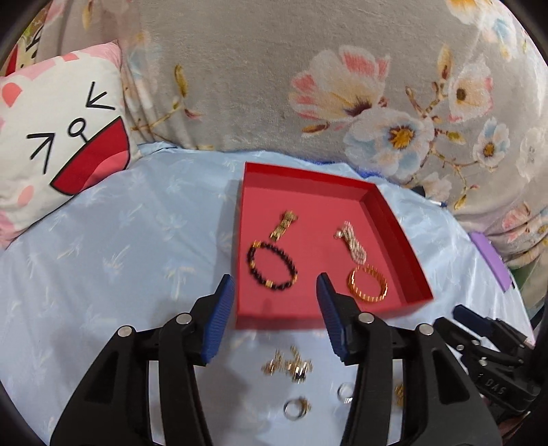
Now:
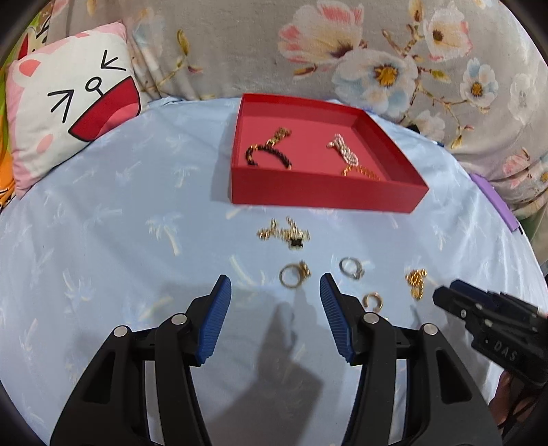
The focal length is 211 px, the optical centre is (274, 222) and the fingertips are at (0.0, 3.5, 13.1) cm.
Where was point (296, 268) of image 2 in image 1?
[299, 402]
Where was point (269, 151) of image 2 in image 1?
[273, 250]
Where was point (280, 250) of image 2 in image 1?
[284, 384]
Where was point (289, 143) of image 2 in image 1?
[295, 234]
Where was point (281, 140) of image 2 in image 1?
[286, 230]
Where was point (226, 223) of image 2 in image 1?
[231, 356]
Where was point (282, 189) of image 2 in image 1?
[287, 313]
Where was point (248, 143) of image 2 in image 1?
[250, 238]
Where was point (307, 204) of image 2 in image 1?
[311, 326]
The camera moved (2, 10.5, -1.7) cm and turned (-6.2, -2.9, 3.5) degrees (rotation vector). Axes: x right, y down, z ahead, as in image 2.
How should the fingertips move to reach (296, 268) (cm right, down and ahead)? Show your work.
Match in image 1: (299, 402)
Lens distortion: too large to triangulate
Depth by eye ≈ 17.1 cm
Right of the camera = (x - centre x) × depth / focal length = (296 - 274) × 17.1 / 211 = 1.8 cm
Down from the camera = (y - centre y) × depth / focal length = (268 - 222) × 17.1 / 211 = 3.7 cm
Offset = (right, down, depth) - fingertips = (1.8, 3.7, 17.1) - (0.0, 3.5, 13.1) = (1.8, 0.2, 4.0) cm
Would the fingertips close on that exact spot? no
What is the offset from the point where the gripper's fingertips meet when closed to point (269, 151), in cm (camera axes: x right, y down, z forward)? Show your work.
Match in image 1: (273, 250)
Lens distortion: small
Corrected for the turn = (273, 250) rotated by (6.2, 2.9, -3.5) degrees = (285, 227)
Parallax in y = 227 - 151 = 76 px
Pixels from centre = 227 - 222 = 5 px
Depth = (focal length × move down - pixels from centre × move ahead) / parallax = (211 × 10.5 - 5 × (-1.7)) / 76 = (2215.5 - (-8.5)) / 76 = 2224 / 76 = 29.3 cm
Right of the camera ≈ -0.6 cm
Down from the camera ≈ -10.3 cm
Offset = (right, down, depth) - fingertips = (-0.6, -10.3, 29.3) - (0.0, 3.5, 13.1) = (-0.6, -13.8, 16.2) cm
Would the fingertips close on that exact spot? no
